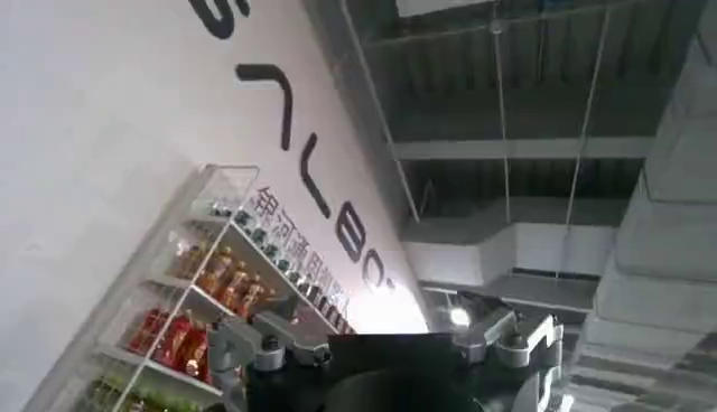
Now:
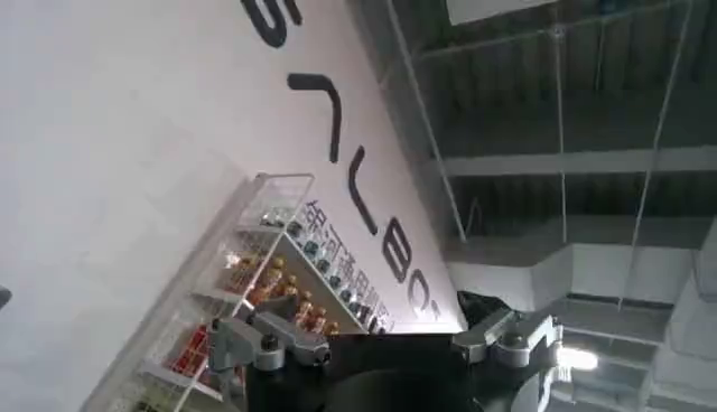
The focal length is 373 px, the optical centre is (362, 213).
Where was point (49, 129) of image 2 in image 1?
out of view
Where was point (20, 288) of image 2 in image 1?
out of view
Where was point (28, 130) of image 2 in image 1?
out of view
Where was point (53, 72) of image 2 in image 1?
out of view
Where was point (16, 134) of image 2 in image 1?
out of view
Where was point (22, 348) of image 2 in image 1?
out of view
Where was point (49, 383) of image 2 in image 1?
out of view
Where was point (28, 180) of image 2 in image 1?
out of view
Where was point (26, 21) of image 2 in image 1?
out of view
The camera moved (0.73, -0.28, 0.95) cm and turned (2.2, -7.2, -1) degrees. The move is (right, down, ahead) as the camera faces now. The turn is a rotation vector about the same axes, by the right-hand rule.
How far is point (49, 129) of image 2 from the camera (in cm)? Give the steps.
Same point in image 1: out of view, so can't triangulate
Estimated depth ≈ 88.2 cm
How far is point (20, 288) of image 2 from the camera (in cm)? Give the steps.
Same point in image 1: out of view, so can't triangulate
Estimated depth ≈ 84.3 cm
